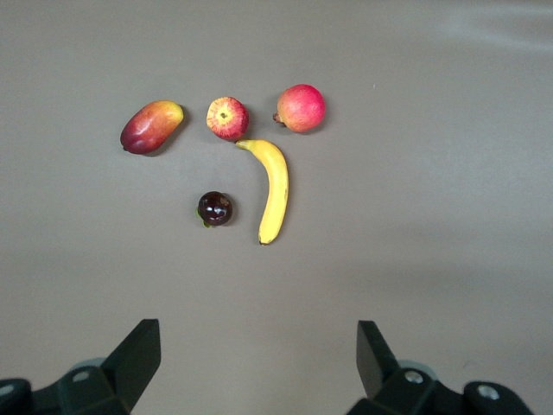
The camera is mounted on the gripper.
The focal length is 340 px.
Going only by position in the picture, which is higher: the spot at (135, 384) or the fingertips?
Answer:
The fingertips.
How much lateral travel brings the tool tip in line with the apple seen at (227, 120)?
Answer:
Left 7 cm.
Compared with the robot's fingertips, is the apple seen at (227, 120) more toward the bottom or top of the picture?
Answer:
Top.
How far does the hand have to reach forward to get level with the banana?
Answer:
~42 cm.
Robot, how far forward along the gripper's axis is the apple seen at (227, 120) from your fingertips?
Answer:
~40 cm.
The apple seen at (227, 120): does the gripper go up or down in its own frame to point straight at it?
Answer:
Up.
